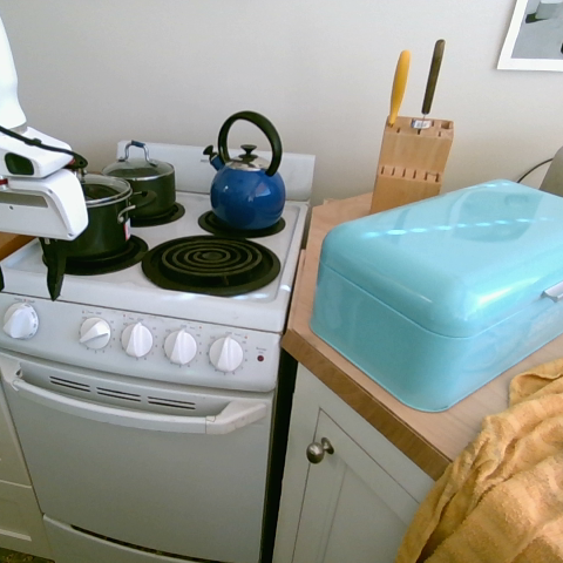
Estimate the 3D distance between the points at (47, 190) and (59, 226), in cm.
4.6
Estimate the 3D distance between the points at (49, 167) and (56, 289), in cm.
17.3
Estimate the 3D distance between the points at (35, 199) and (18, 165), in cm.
4.7
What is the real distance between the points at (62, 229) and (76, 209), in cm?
2.8
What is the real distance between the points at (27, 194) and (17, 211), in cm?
2.8
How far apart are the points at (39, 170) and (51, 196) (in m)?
0.033
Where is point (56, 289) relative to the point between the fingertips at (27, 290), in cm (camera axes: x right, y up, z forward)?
4.6, 0.2, -2.0
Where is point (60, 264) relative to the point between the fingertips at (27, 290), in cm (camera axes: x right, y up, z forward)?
5.4, 3.4, -2.9
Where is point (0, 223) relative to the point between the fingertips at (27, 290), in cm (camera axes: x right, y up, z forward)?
-0.3, 8.1, -7.0
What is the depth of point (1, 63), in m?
0.462
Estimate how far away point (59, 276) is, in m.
0.595
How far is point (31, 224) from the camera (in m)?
0.538
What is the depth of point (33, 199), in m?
0.523
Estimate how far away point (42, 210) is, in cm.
52.4
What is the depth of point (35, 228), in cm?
53.9
